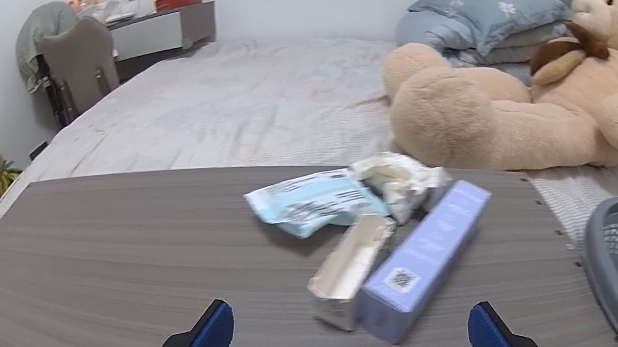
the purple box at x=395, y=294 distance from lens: 0.177 meters.
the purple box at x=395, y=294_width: 0.034 meters.
